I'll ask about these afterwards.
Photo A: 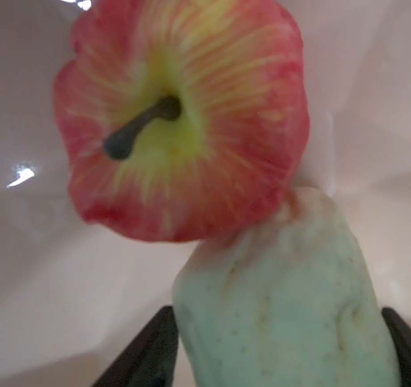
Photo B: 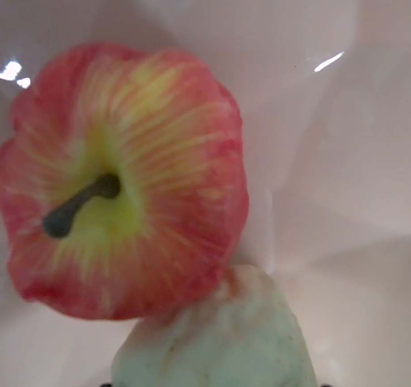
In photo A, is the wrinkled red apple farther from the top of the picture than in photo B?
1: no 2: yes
1

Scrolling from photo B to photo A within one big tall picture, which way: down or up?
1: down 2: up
1

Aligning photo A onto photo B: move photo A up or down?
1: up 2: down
2

